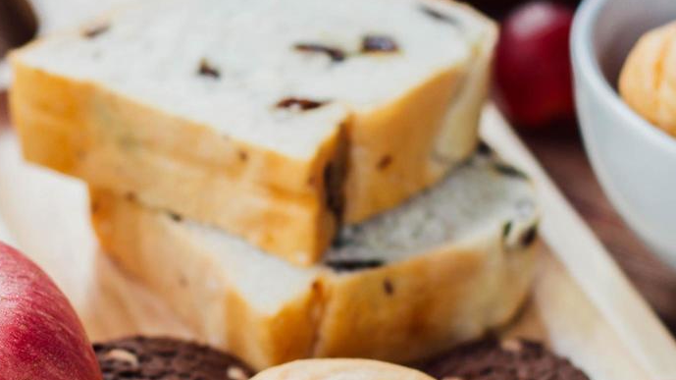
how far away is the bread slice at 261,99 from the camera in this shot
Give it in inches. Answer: 22.0 in.
